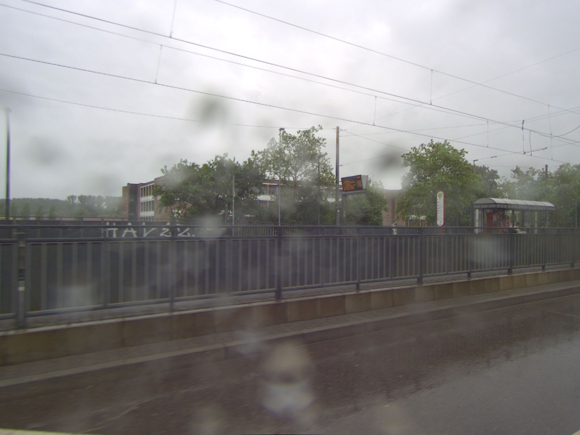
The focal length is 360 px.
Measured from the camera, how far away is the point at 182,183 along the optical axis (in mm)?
30033

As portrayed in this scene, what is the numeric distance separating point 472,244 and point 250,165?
28.9 m

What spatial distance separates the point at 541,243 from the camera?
8.57 meters

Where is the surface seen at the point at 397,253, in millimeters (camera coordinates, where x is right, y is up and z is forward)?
(1803, -579, 6038)

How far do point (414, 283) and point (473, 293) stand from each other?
1448 millimetres

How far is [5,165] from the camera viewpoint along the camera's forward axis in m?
12.5

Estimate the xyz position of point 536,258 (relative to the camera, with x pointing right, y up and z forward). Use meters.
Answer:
(5.79, -0.93, 8.47)

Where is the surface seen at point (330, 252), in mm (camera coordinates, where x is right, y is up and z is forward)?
(619, -518, 5443)

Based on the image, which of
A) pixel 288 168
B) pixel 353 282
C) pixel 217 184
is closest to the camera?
pixel 353 282

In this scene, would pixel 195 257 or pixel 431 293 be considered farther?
pixel 431 293

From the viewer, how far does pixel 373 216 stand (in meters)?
41.6

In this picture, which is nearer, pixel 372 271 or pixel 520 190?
pixel 372 271

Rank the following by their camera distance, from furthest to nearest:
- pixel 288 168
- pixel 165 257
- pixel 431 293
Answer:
pixel 288 168, pixel 431 293, pixel 165 257

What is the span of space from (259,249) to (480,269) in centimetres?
524

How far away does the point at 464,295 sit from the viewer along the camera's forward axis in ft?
21.0

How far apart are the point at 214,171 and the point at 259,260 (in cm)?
3019

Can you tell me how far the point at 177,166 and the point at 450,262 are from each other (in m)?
27.7

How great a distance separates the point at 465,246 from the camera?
701 centimetres

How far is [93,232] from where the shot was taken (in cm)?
1414

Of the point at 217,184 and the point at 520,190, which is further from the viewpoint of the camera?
the point at 520,190

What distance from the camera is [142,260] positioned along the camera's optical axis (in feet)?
13.1

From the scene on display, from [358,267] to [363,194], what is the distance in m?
38.4

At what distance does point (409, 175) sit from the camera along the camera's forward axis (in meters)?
48.5
